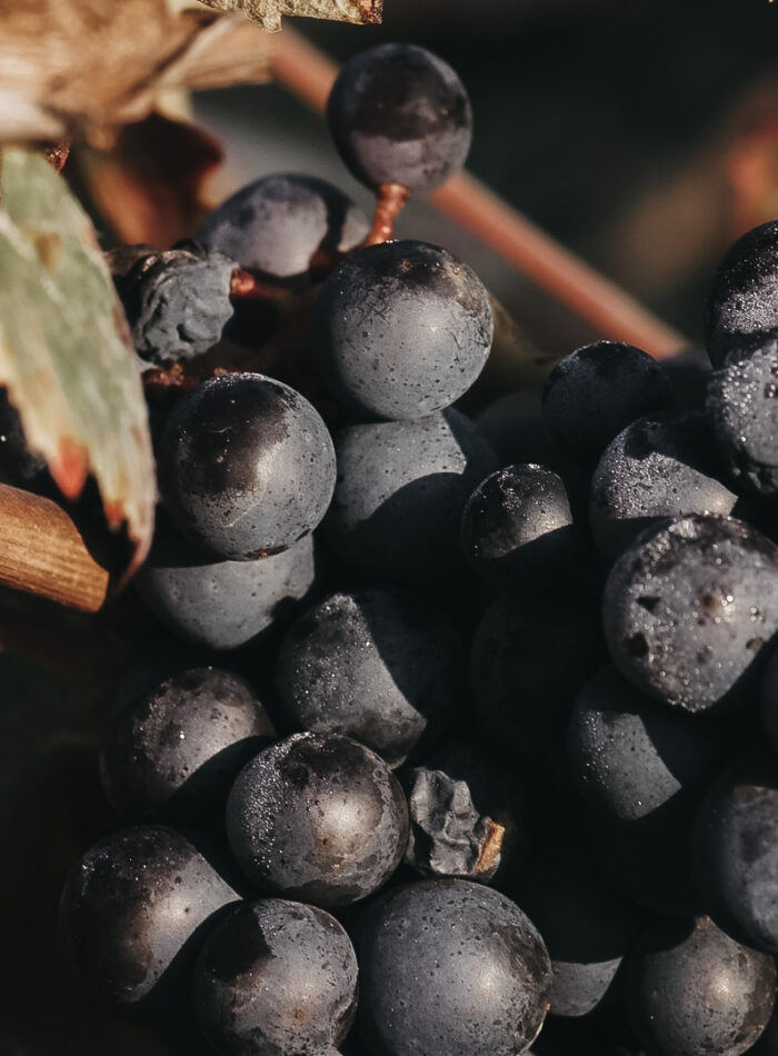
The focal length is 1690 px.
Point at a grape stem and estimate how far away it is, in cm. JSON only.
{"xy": [500, 225], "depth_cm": 16.0}
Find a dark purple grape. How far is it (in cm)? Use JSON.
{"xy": [245, 465], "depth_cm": 10.9}
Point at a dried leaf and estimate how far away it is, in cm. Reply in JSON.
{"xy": [150, 180], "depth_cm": 14.6}
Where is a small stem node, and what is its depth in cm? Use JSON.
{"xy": [386, 212], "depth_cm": 13.0}
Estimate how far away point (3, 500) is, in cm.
11.1
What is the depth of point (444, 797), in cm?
11.2
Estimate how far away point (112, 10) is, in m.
0.095
